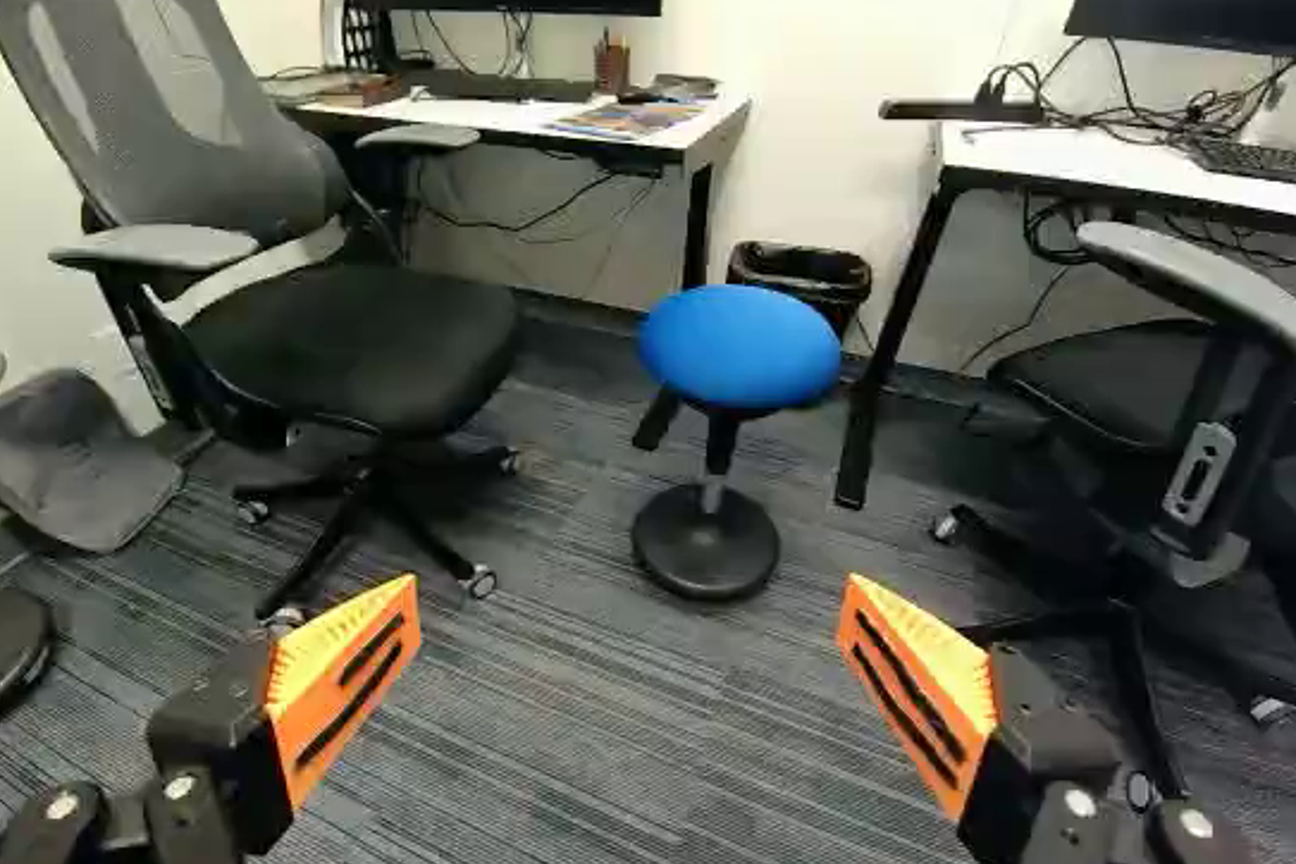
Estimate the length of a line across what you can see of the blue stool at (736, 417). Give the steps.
Real size ~ 59.0 cm
Opposite edges: (728, 598), (743, 286)
Size in pixels = sqrt((743 - 728)**2 + (598 - 286)**2) = 312 px
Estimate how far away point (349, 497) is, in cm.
125.7
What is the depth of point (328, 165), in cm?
100.7
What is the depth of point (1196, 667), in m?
1.073
